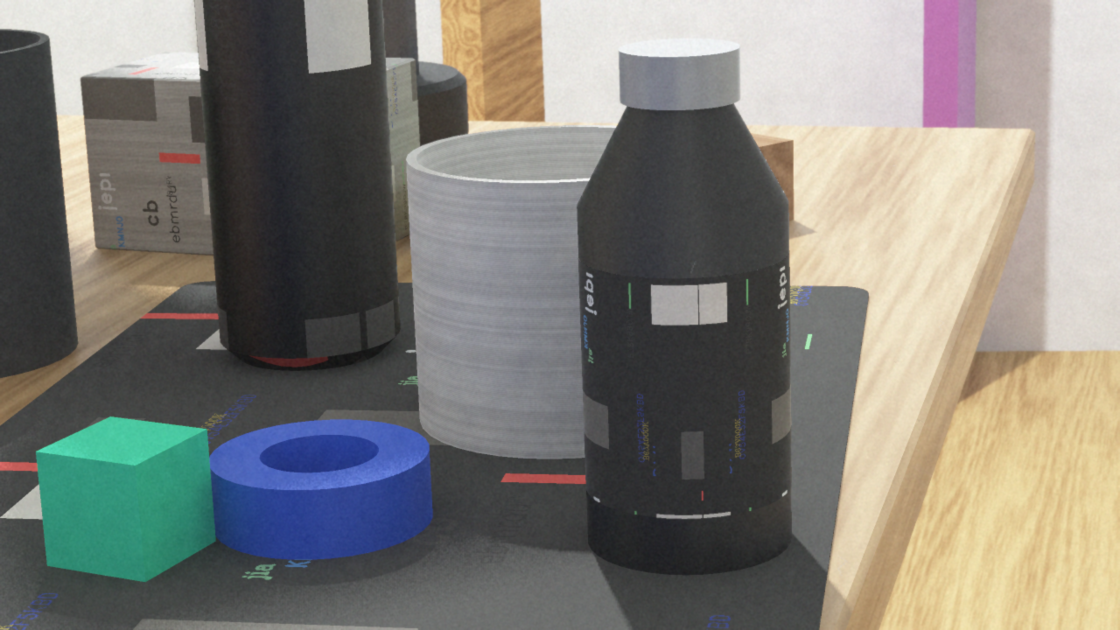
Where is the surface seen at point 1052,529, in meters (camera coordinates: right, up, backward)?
(0.600, -0.262, -2.764)

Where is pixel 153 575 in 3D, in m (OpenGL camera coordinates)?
(-0.103, -0.066, -0.577)

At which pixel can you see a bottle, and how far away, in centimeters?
(685, 324), 54.9 centimeters

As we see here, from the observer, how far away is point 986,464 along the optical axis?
300.7cm

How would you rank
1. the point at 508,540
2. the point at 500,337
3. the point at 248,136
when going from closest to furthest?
the point at 508,540, the point at 500,337, the point at 248,136

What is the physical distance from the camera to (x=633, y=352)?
554 millimetres

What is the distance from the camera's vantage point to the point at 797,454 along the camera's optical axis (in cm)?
65.3

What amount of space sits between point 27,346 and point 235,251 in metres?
0.08

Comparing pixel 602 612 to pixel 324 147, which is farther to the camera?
pixel 324 147

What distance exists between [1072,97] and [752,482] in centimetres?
295.5

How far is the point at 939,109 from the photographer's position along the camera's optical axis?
10.338 feet

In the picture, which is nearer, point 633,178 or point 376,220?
point 633,178

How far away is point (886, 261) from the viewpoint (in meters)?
0.88

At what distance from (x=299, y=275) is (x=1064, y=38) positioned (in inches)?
110.34

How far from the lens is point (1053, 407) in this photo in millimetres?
3234

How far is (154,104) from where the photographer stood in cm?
91.6

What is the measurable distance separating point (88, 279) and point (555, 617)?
1.330 ft

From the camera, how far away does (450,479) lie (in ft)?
2.11
